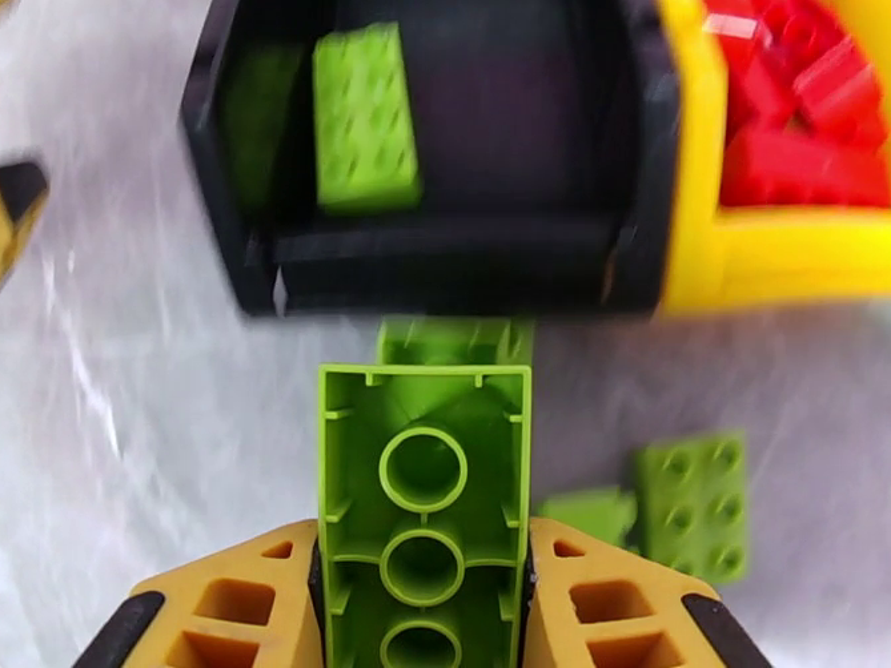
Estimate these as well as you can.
- If the photo were cut vertically halfway between the lime-green plastic lego brick at (364, 132) and the green brick at (601, 511), would the lime-green plastic lego brick at (364, 132) be on the right or left piece?
= left
- To push the lime-green plastic lego brick at (364, 132) toward the green lego at (690, 481), which side of the lime-green plastic lego brick at (364, 132) does my hand go on, left or right, from the camera's view?
= left
